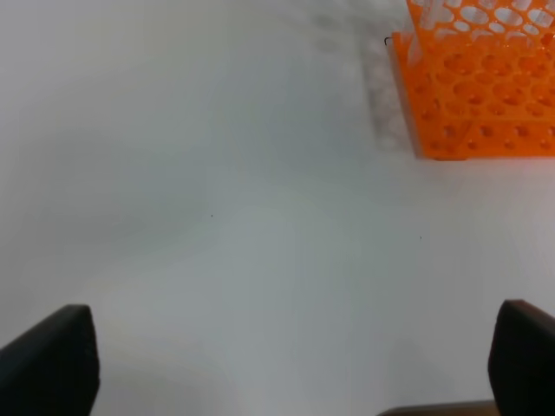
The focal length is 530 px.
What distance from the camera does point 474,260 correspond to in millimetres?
391

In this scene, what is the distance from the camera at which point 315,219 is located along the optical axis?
398 mm

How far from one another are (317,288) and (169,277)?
10.2 cm

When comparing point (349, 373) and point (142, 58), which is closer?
point (349, 373)

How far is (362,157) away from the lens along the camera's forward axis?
0.437 m

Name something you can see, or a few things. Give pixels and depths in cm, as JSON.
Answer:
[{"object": "rack", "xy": [477, 96], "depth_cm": 43.6}]

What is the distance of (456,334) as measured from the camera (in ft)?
1.167

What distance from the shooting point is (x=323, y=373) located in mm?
331

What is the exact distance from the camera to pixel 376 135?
450 mm

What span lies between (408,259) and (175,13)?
12.99 inches

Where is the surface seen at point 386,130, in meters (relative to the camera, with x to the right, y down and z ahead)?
(0.094, -0.064, 0.455)

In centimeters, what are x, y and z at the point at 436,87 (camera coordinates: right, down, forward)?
(13.0, -9.5, 43.1)

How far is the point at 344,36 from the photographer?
0.519 metres

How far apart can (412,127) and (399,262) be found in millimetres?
131

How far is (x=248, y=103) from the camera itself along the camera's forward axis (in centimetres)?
46.1

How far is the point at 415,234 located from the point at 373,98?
0.141 metres
